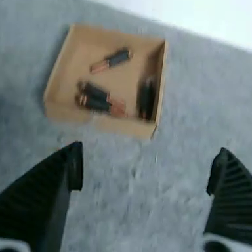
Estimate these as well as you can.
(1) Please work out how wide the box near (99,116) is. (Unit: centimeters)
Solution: It measures about 15.7cm.
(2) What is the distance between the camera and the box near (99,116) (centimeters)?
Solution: Around 37.6cm.
